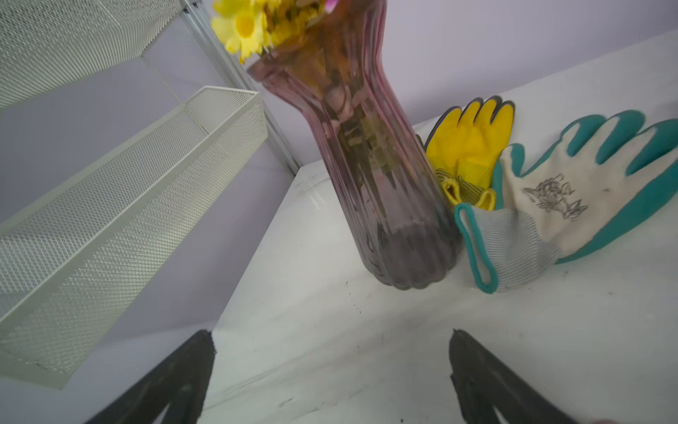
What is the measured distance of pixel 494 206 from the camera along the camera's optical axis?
0.746ft

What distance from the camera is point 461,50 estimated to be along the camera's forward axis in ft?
1.25

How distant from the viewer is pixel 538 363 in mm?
155

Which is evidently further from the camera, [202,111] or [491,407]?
[202,111]

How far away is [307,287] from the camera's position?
0.31 m

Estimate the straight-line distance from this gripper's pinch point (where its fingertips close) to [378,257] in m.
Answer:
0.12

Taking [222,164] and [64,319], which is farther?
[222,164]

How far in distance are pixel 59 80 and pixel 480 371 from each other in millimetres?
397

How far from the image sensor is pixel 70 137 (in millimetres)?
272

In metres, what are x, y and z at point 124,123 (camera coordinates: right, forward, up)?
(-0.280, 0.318, 0.107)

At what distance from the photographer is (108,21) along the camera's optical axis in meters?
0.24

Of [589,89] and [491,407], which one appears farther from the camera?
[589,89]

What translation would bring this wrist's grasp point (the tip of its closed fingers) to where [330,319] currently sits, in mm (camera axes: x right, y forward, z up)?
(-3, 160, -61)

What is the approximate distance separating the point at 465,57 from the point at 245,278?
49.3cm

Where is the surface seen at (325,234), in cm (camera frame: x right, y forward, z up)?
(-1.3, 36.3, -3.7)

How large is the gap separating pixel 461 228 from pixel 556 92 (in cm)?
27.7

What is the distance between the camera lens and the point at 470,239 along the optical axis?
0.19 meters

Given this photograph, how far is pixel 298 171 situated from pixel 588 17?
53.0cm

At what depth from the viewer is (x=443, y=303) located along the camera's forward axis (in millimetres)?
209

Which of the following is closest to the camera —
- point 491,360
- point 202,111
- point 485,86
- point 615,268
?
point 491,360

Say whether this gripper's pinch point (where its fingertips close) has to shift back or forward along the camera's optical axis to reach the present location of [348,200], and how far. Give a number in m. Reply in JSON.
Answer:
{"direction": "forward", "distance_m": 0.095}

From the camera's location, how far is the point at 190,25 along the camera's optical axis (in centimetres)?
43.9

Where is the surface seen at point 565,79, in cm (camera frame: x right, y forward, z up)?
(31.8, 32.4, 16.5)

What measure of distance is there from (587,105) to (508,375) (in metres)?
0.36

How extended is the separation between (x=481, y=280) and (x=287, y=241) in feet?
0.96

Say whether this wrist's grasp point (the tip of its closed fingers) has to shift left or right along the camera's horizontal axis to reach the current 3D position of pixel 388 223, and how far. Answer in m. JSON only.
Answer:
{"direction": "right", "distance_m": 0.044}

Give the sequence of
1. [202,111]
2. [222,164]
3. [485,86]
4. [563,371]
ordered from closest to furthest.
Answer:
[563,371] → [222,164] → [202,111] → [485,86]
